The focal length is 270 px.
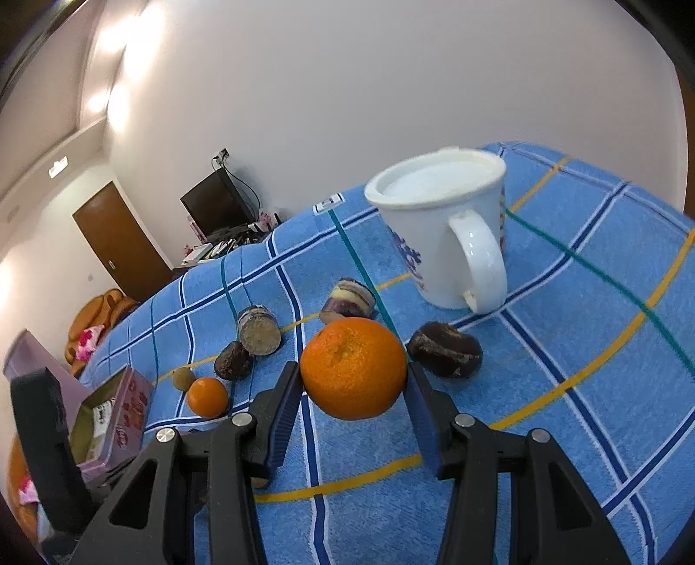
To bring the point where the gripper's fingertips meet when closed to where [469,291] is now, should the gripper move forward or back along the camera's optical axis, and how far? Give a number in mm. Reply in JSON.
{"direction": "forward", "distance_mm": 44}

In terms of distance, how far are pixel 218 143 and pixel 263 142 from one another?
0.429m

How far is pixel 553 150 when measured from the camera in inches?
8.01

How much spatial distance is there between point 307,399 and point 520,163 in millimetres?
311

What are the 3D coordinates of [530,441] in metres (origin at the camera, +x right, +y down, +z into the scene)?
(0.056, 0.044, 0.060)

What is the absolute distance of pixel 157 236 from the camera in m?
3.163

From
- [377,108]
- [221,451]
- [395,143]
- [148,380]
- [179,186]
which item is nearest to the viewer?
[221,451]

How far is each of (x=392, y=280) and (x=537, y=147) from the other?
24.3 cm

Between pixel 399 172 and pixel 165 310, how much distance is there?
1.134 ft

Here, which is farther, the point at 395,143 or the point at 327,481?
the point at 395,143

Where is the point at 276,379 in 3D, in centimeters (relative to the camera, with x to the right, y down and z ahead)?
(-6.1, 6.5, 20.5)

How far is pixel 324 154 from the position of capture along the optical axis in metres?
1.169

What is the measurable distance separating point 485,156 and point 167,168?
108.25 inches

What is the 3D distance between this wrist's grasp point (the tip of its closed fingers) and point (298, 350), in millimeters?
104

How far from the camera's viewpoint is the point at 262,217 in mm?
1592

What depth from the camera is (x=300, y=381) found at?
11.1 centimetres

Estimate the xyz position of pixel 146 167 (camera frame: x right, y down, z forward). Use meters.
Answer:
(-2.228, -1.438, 1.993)

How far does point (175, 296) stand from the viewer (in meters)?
0.313

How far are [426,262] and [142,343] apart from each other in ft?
1.326

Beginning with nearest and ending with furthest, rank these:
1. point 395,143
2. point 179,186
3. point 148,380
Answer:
point 148,380
point 395,143
point 179,186

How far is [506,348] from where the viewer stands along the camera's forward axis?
0.149 meters

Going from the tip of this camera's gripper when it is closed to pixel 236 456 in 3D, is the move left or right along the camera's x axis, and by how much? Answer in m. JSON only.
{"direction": "left", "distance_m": 0.033}

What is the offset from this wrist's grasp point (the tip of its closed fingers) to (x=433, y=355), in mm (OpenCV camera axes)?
(43, -7, 7)

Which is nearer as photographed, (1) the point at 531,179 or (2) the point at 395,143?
(1) the point at 531,179

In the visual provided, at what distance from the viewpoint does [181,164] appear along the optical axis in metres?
1.716

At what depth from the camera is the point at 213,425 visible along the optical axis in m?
0.189
